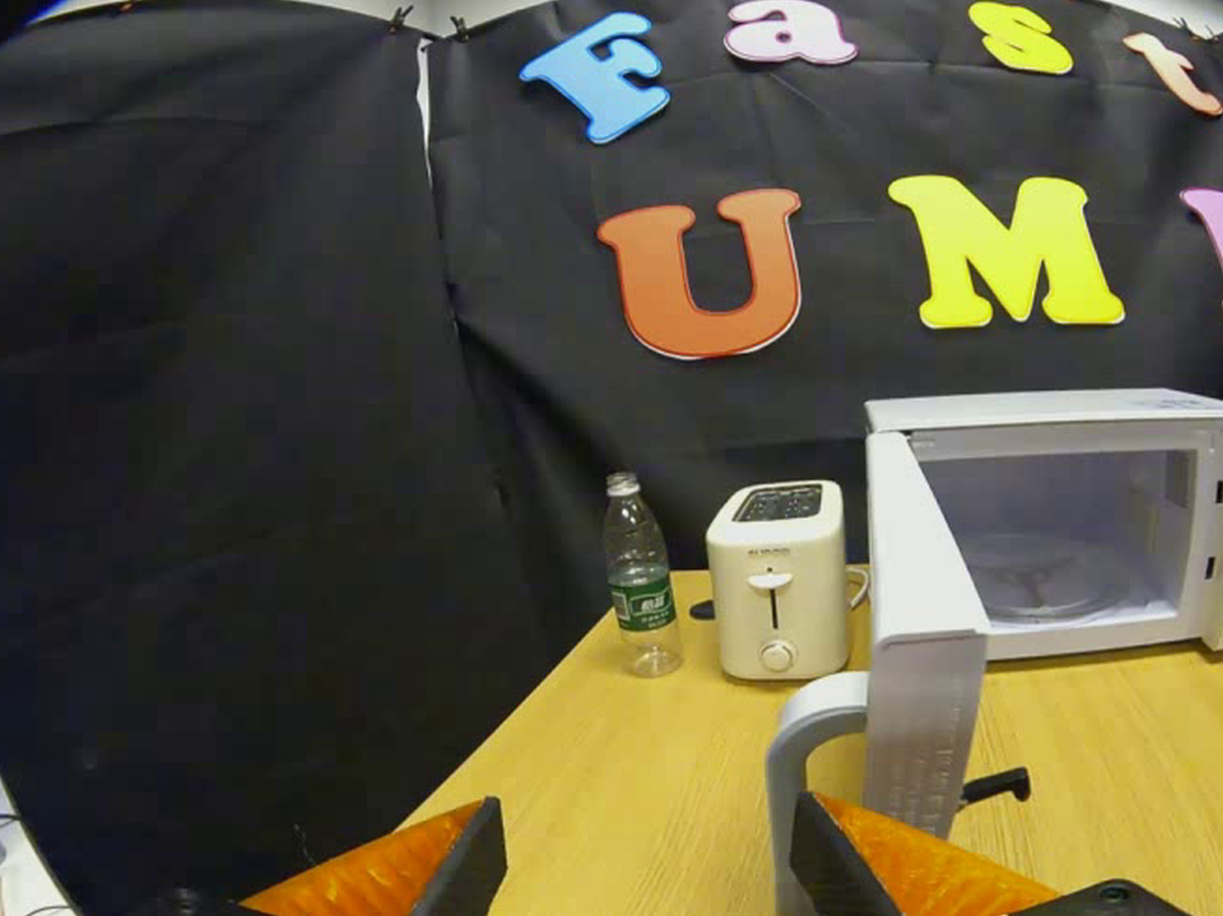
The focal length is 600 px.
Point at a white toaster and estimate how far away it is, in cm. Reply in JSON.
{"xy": [778, 541], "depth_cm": 48.0}
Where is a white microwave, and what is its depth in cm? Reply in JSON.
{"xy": [1078, 513], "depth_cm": 53.5}
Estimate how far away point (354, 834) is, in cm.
73.6
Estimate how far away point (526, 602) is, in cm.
92.2
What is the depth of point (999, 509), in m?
0.583
